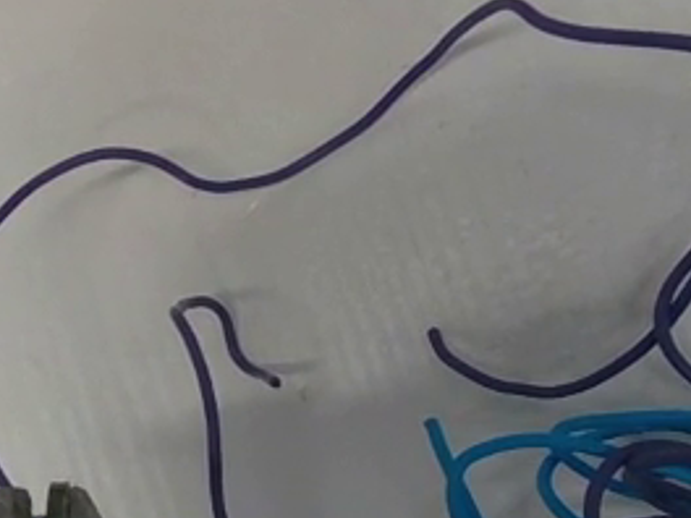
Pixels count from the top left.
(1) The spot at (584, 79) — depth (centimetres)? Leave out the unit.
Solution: 18.5
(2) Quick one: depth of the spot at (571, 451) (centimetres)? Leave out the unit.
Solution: 17.8
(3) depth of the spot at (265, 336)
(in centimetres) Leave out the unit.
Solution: 19.5
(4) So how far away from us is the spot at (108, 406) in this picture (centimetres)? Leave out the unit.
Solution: 20.1
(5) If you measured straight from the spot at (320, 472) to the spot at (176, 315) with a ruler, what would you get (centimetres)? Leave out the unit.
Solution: 3.7
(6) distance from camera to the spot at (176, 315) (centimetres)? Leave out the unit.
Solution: 19.8
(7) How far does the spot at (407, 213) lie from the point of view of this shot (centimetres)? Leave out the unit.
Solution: 19.0
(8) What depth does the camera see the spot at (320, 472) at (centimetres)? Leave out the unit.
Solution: 19.2
